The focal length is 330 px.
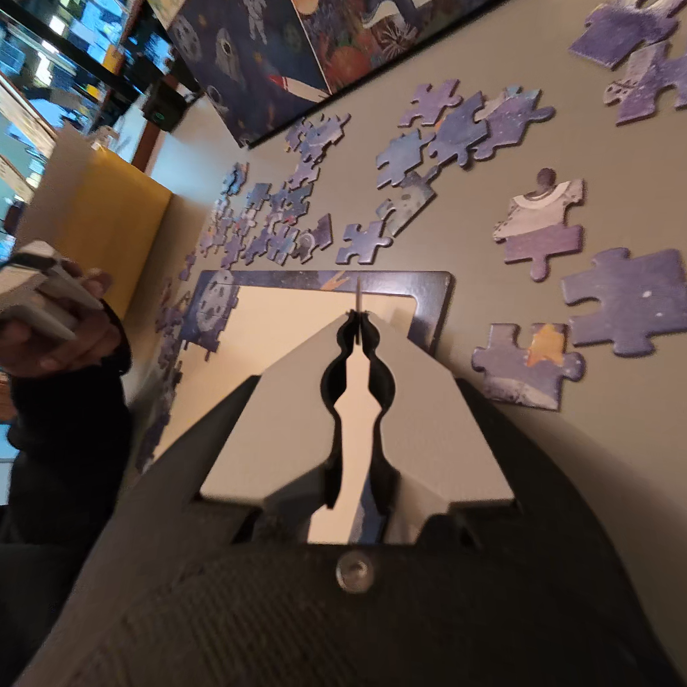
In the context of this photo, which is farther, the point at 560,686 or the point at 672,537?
the point at 672,537

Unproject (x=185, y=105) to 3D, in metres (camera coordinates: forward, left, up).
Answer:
(0.649, 0.301, 0.457)

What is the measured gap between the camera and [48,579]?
30.1cm

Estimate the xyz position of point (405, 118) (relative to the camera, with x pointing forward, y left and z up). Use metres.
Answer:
(0.207, -0.040, 0.143)

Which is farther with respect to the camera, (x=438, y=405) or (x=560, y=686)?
(x=438, y=405)

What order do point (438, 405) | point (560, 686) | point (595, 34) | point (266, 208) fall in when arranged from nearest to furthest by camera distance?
point (560, 686) < point (438, 405) < point (595, 34) < point (266, 208)

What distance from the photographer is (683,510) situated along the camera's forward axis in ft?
0.282

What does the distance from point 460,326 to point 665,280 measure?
0.069 meters

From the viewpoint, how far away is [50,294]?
280mm

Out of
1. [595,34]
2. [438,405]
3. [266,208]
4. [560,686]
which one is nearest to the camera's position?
[560,686]

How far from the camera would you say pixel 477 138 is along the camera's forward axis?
6.36 inches

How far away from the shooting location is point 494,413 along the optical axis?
0.267 feet

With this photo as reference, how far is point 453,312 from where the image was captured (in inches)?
5.92

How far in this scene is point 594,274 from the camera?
0.114 meters

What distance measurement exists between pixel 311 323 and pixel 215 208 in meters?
0.265

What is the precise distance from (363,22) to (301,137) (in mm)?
96

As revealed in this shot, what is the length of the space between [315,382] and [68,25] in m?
6.831

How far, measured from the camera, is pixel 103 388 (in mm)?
361

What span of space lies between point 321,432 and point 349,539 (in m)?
0.106

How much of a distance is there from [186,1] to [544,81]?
12.21 inches

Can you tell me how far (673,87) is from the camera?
11.3 centimetres

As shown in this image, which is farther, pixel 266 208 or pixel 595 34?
pixel 266 208

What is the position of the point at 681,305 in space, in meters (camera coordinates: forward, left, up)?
(0.096, -0.104, 0.012)
